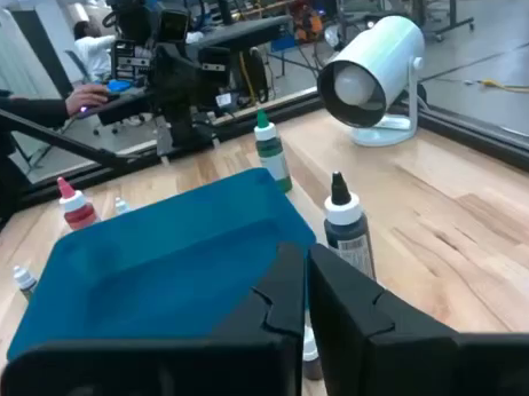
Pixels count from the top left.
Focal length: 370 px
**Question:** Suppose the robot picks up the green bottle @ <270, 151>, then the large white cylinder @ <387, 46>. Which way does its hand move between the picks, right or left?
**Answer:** Right

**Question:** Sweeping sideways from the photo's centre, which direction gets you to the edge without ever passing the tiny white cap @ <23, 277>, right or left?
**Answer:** Right

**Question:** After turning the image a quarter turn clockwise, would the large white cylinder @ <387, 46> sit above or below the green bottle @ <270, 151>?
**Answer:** Below

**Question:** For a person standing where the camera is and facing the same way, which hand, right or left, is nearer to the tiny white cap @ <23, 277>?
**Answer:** Left

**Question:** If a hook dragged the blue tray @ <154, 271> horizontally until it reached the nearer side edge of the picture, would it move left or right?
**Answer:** Left

